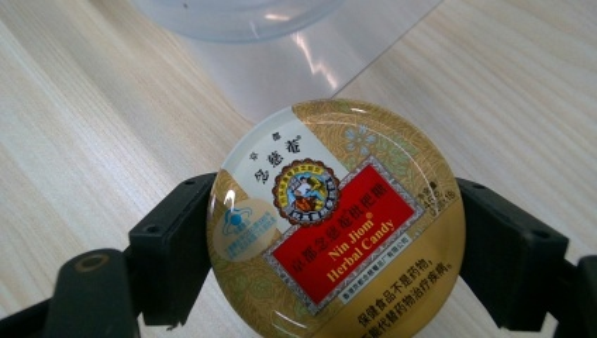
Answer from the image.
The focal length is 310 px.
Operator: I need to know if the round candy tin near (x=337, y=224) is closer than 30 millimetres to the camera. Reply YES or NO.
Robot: NO
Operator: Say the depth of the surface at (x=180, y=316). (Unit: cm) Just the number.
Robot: 6.9
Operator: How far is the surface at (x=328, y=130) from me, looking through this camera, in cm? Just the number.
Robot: 7.3
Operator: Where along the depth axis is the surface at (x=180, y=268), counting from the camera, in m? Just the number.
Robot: 0.067
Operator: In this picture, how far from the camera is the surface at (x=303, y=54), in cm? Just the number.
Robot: 16.4
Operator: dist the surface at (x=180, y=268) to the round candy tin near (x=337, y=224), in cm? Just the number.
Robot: 3.6
